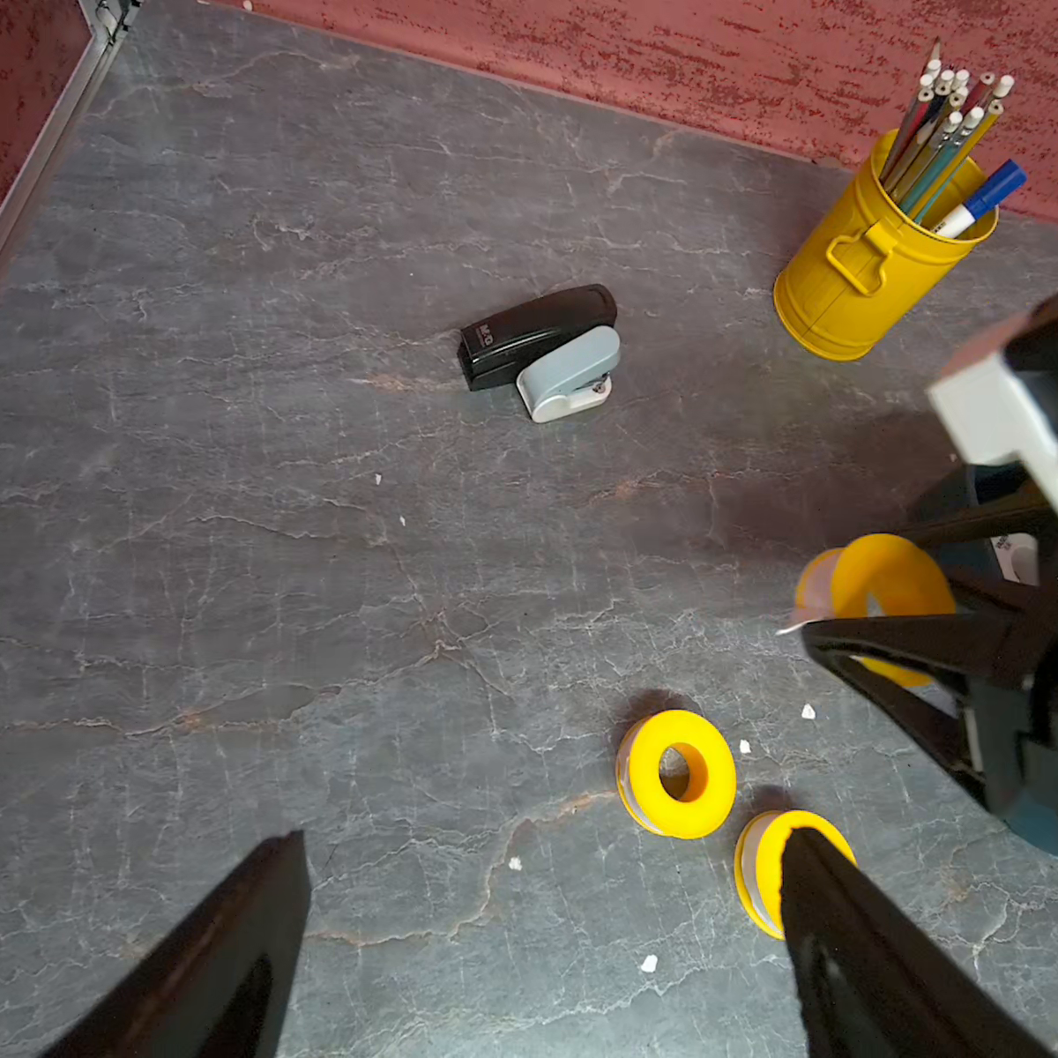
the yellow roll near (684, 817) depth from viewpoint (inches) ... 12
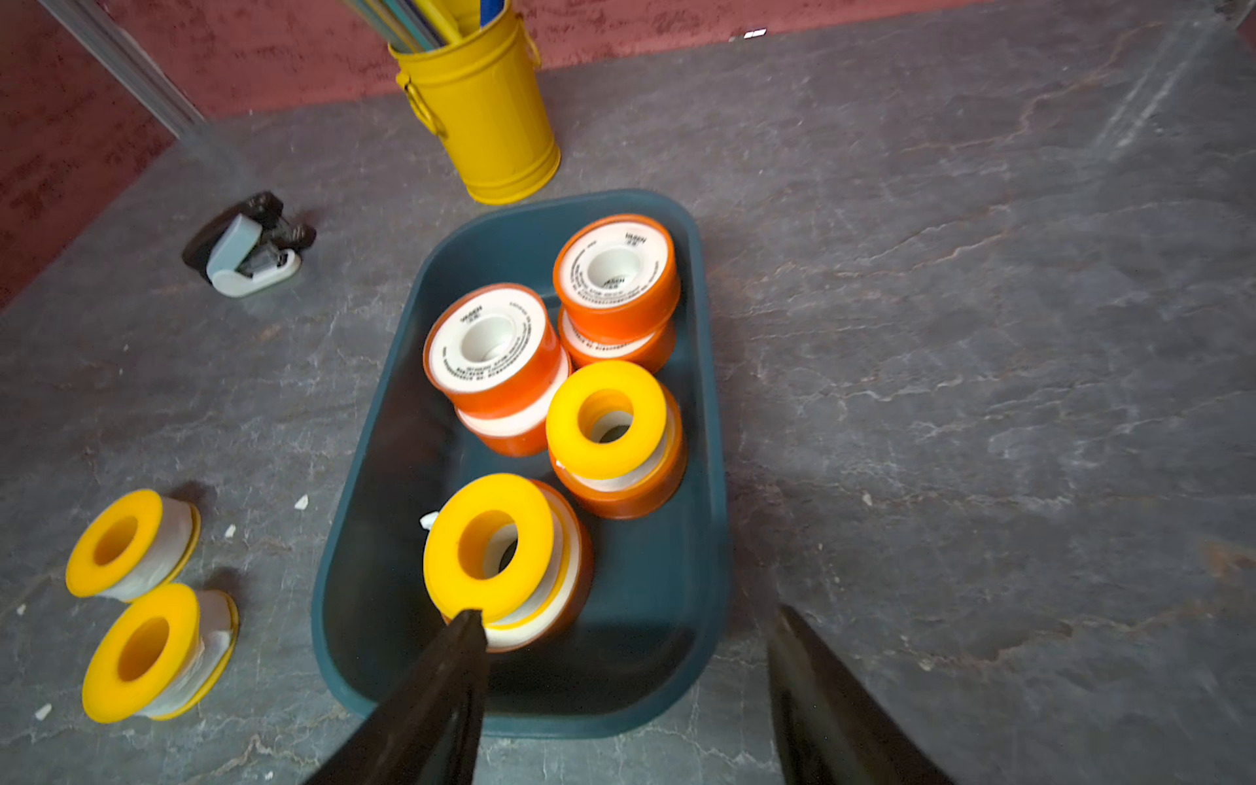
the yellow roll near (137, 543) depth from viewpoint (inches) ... 10
